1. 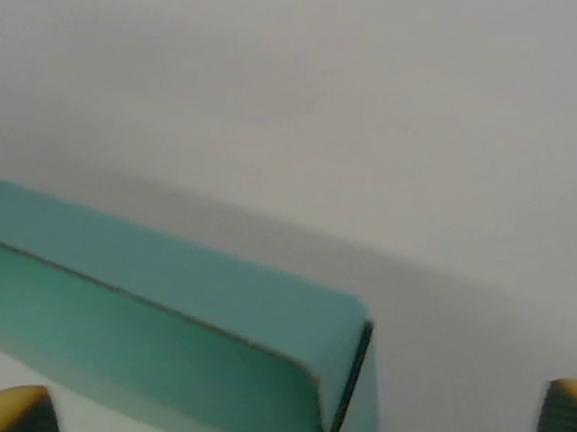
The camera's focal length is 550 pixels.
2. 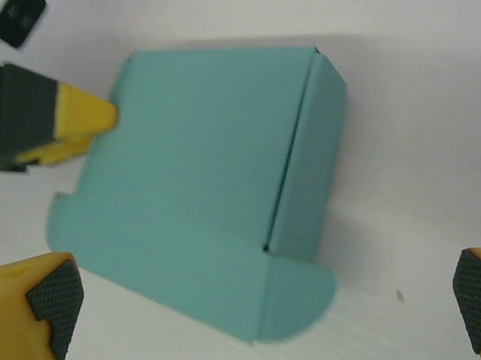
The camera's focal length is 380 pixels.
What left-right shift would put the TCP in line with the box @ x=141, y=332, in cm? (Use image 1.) Left 4.5 centimetres
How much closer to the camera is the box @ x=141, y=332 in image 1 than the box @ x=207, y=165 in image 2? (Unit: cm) 4.1 centimetres
